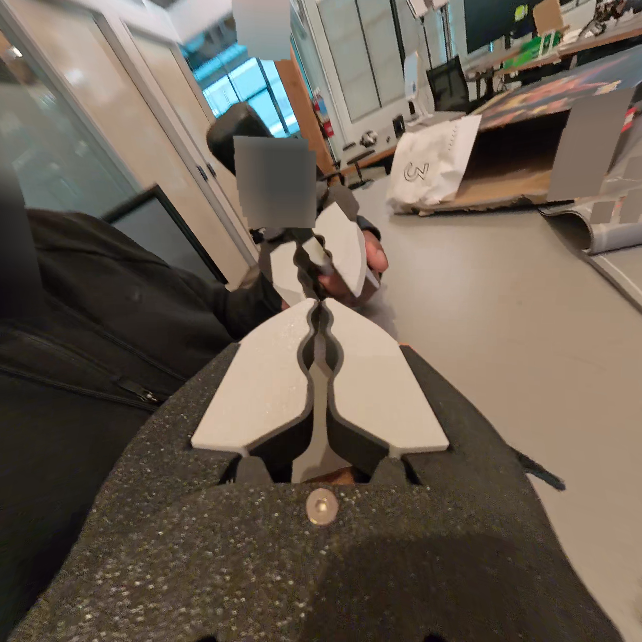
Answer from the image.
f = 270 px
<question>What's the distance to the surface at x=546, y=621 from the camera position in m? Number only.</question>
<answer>0.04</answer>
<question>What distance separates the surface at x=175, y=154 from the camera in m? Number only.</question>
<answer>2.79</answer>
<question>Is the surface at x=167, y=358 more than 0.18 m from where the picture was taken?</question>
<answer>Yep</answer>
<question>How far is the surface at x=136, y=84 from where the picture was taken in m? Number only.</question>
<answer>2.52</answer>
